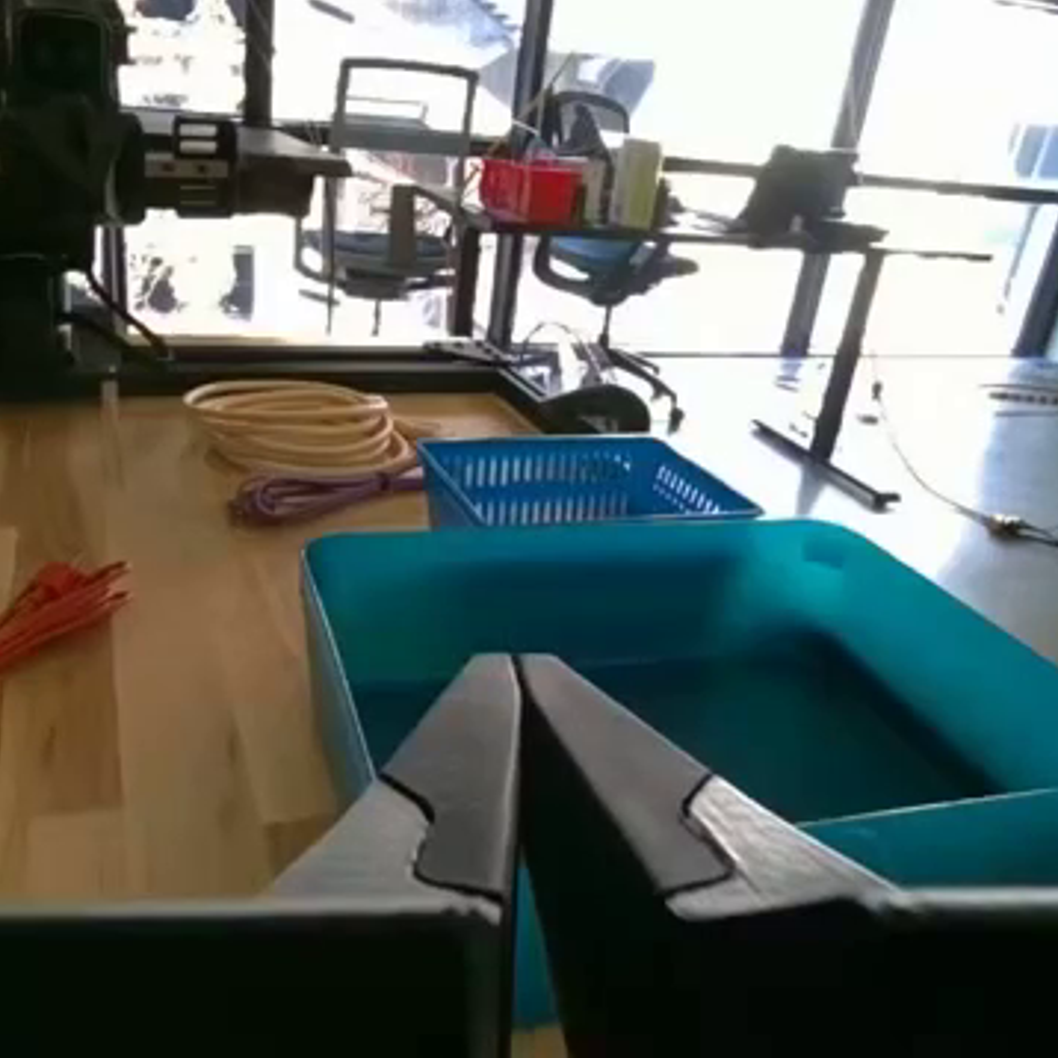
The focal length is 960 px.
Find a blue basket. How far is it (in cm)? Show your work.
Pixel: (506, 480)
Edge pixels: (427, 481), (716, 481)
Size in pixels = 716 − 427 = 289 px
True size ≈ 15.2 cm
Distance from the camera = focal length × true size / size in pixels = 960 × 15.2 / 289 = 50.5 cm
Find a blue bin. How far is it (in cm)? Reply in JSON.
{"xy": [775, 642], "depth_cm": 42.0}
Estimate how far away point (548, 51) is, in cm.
361.3
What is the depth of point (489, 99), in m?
3.534
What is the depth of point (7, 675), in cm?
38.2
